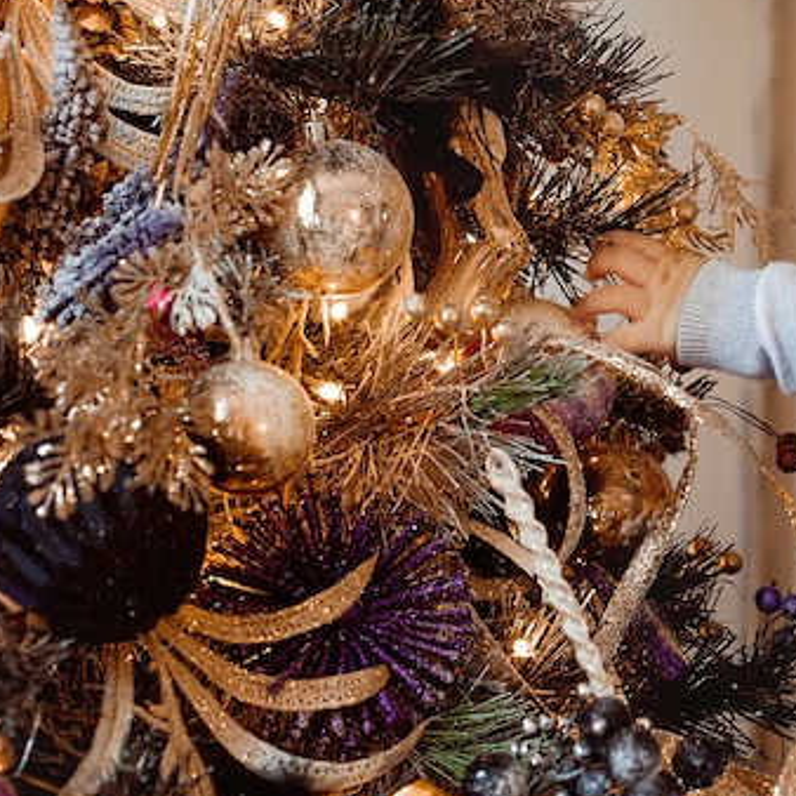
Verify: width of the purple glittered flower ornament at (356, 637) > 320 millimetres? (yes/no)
No

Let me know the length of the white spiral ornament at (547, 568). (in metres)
It comes to about 0.135 metres.

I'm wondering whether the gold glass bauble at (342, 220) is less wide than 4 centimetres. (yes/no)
No

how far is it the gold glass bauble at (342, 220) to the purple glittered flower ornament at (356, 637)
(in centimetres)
I'd say 21.0 centimetres.

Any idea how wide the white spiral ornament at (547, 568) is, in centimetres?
I'd put it at 1.5 centimetres.

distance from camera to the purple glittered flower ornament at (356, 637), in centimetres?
It's roughly 110.8 centimetres from the lens.

